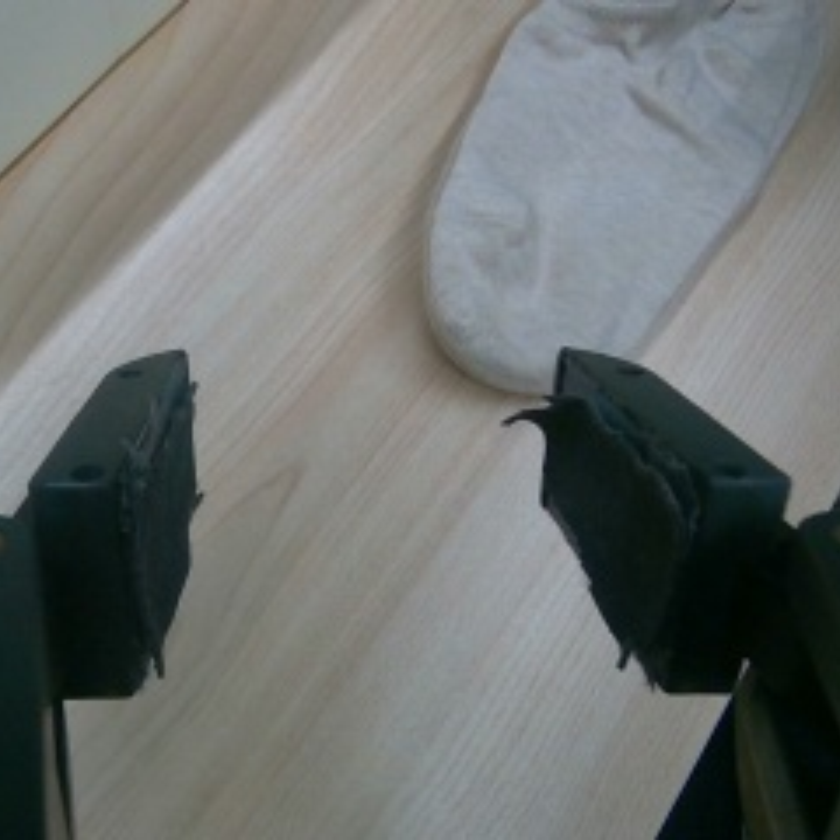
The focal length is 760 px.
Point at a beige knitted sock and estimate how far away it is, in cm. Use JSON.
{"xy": [645, 96], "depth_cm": 24.2}
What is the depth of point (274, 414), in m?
0.20
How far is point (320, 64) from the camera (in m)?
0.23
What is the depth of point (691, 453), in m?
0.08
